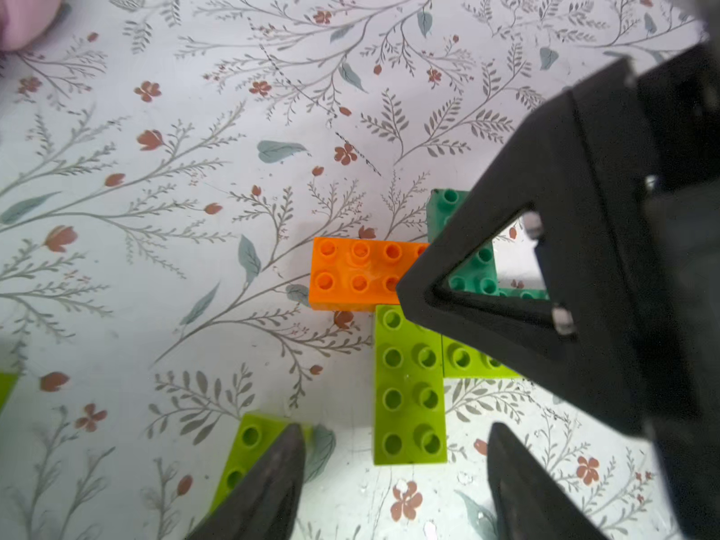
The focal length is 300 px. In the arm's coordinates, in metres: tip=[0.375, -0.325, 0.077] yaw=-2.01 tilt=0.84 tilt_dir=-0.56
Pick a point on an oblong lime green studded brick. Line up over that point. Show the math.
Oblong lime green studded brick: pixel (409, 388)
Spot straight below the gripper: (388, 425)
Offset right in the picture ~ 0.009 m
Offset up in the picture ~ 0.014 m
Picture right, in the arm's axes = (cos(yaw), sin(yaw)) = (cos(-2.01), sin(-2.01)) = (-0.425, -0.905)
Picture up, in the arm's axes = (-sin(yaw), cos(yaw)) = (0.905, -0.425)
Move = offset right * picture right + offset up * picture up = 0.009 * (-0.425, -0.905) + 0.014 * (0.905, -0.425) = (0.009, -0.014) m
New position = tip + move = (0.375, -0.325) + (0.009, -0.014) = (0.384, -0.339) m
Length of the move = sqrt(0.009**2 + (-0.014)**2) = 0.017 m
Already lined up (within 0.02 m)? 0.017 < 0.02, so yes
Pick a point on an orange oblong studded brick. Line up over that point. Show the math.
Orange oblong studded brick: pixel (358, 273)
Spot straight below the gripper: (388, 425)
Offset right in the picture ~ -0.015 m
Offset up in the picture ~ 0.065 m
Picture right, in the arm's axes = (cos(yaw), sin(yaw)) = (cos(-2.01), sin(-2.01)) = (-0.425, -0.905)
Picture up, in the arm's axes = (-sin(yaw), cos(yaw)) = (0.905, -0.425)
Move = offset right * picture right + offset up * picture up = -0.015 * (-0.425, -0.905) + 0.065 * (0.905, -0.425) = (0.065, -0.014) m
New position = tip + move = (0.375, -0.325) + (0.065, -0.014) = (0.440, -0.339) m
Length of the move = sqrt(0.065**2 + (-0.014)**2) = 0.066 m
Already lined up (within 0.02 m)? 0.066 >= 0.02, so no
